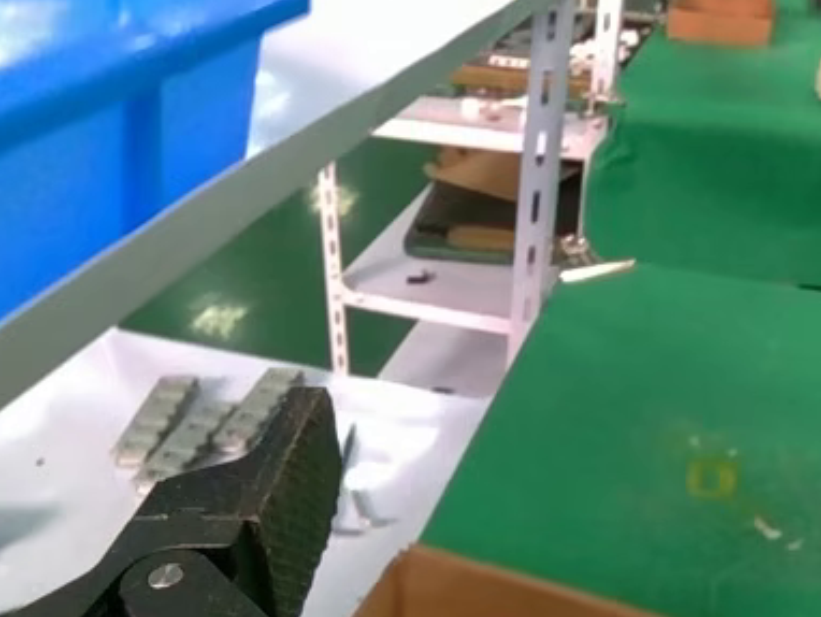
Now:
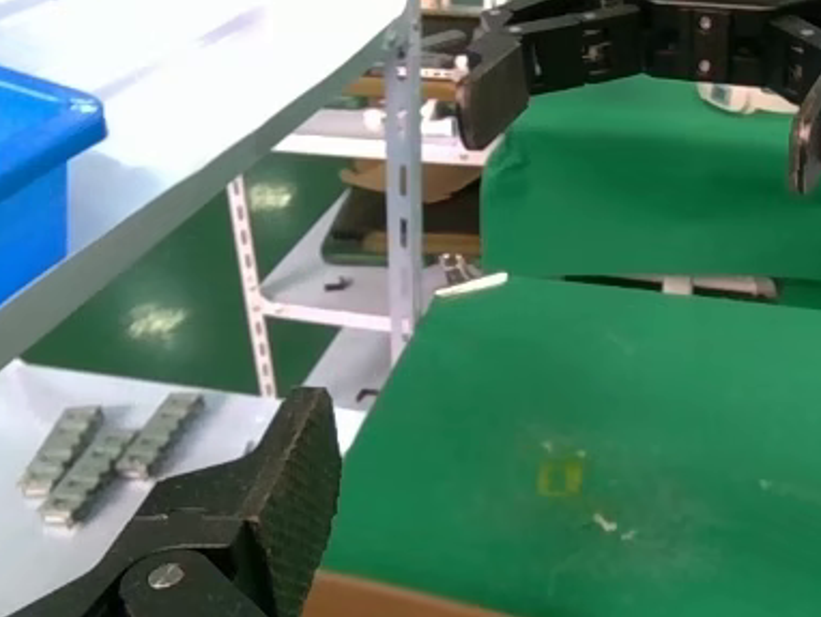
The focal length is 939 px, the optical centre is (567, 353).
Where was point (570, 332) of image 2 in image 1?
[707, 324]
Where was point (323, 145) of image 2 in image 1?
[421, 130]
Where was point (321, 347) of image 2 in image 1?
[395, 341]
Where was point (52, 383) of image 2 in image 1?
[147, 351]
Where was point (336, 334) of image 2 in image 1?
[411, 328]
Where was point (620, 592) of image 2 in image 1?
[790, 608]
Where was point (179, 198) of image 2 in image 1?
[370, 107]
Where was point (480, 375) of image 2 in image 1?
[613, 363]
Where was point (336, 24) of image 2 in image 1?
out of view
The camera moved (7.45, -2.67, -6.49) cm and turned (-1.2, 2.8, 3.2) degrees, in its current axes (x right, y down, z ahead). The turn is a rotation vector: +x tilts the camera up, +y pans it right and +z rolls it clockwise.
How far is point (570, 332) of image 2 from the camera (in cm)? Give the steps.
In image 1: (707, 324)
Lens distortion: small
Without the rotation = (707, 324) rotated by (1.2, -2.8, -3.2) degrees = (658, 298)
Disparity in x = 658 - 570 = 88 px
Pixels from centre = 658 - 567 = 91 px
Depth = (focal length * move right - pixels from centre * move ahead) / disparity = (939 * 7.45 - 91 * (-6.49)) / 88 = (6995.55 - (-590.59)) / 88 = 7586.14 / 88 = 86.2 cm
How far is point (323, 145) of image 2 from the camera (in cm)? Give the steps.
In image 1: (421, 130)
Lens distortion: small
Without the rotation = (421, 130) rotated by (1.2, -2.8, -3.2) degrees = (360, 117)
Disparity in x = 360 - 323 = 37 px
Pixels from centre = 360 - 567 = -207 px
Depth = (focal length * move right - pixels from centre * move ahead) / disparity = (939 * 7.45 - (-207) * (-6.49)) / 37 = (6995.55 - 1343.43) / 37 = 5652.12 / 37 = 152.8 cm
